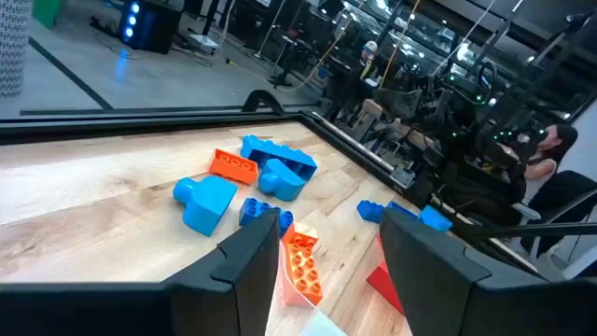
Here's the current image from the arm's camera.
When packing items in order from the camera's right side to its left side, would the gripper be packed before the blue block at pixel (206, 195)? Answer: yes
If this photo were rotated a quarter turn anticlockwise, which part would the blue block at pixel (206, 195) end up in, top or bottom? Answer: bottom
